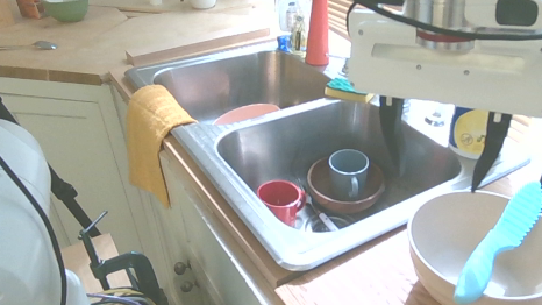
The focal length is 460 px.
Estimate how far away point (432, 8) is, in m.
0.38
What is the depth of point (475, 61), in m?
0.41
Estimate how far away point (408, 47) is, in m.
0.43
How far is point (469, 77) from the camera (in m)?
0.42
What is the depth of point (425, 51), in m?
0.43
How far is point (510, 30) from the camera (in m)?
0.37
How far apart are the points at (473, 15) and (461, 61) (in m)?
0.05
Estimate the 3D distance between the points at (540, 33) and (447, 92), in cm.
9.5
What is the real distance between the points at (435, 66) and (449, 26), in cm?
4.5
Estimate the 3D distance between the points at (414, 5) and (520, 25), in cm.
8.6
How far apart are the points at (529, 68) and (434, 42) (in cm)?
8.5
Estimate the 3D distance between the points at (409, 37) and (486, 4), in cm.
8.0
